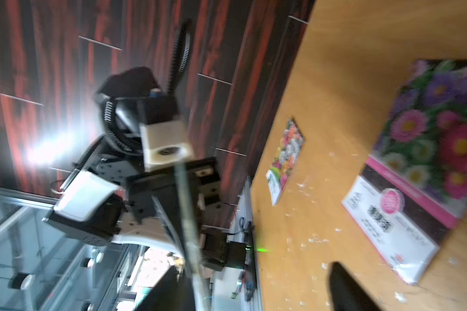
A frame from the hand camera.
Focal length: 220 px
[request] distance from fingertips to the pink aster packet at (425, 165)? Round it.
[reply] 19 centimeters.
